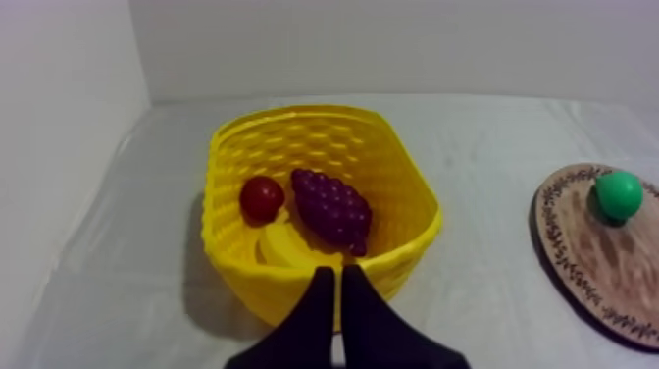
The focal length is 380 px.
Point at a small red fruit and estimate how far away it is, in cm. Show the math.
Pixel: (262, 193)
Endpoints: (250, 217), (272, 179)
Size in pixels = sqrt((272 - 250)^2 + (217 - 179)^2) = 44 px
Real size: about 5.0 cm
Distance = focal length * real size / size in pixels = 380 * 5.0 / 44 = 43.2 cm
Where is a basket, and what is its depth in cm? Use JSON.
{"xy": [337, 139], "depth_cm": 44.6}
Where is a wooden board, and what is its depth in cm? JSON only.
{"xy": [600, 251], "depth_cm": 37.2}
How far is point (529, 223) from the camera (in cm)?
42.4
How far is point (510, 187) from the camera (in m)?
0.477
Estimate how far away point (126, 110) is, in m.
0.599
